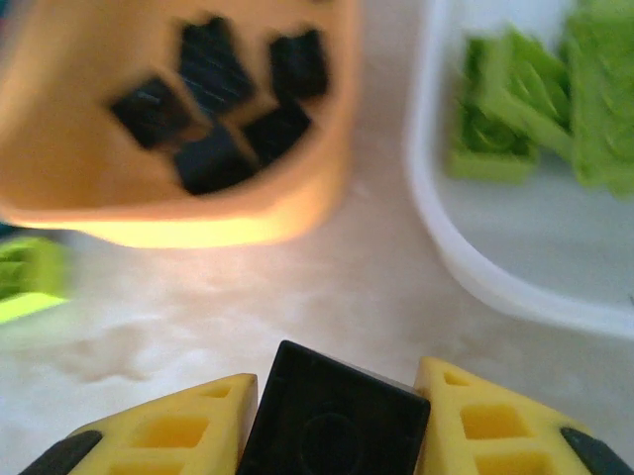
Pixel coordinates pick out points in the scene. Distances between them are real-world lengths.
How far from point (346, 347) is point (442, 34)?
123 millimetres

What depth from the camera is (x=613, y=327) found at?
89 mm

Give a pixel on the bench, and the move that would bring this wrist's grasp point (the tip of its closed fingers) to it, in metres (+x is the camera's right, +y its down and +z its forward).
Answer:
(298,298), offset (-0.009, -0.010, 0.082)

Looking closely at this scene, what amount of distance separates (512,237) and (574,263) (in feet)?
0.080

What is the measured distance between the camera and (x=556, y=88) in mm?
149

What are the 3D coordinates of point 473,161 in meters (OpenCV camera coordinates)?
(0.062, -0.032, 0.154)

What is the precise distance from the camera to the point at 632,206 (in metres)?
0.155

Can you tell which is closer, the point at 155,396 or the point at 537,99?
the point at 537,99

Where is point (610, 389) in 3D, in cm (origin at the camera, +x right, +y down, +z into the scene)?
(10.5, 5.3, 13.8)

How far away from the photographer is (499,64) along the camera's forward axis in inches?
5.39

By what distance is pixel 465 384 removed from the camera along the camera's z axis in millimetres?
79

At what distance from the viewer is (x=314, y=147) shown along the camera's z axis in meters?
0.122

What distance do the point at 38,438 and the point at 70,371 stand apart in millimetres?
31

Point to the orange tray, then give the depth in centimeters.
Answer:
(199,233), 14.3 centimeters

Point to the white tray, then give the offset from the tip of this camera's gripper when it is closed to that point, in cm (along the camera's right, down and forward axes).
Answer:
(466, 268), offset (3.8, -2.8, 0.7)

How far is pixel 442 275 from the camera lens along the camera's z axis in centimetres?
16.5

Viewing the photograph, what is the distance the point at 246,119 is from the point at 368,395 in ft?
0.581

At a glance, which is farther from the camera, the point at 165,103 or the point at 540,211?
the point at 165,103

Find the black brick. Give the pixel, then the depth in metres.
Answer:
(332, 417), 0.070 metres

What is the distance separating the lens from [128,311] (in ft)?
0.632

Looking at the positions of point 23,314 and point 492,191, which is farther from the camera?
point 23,314
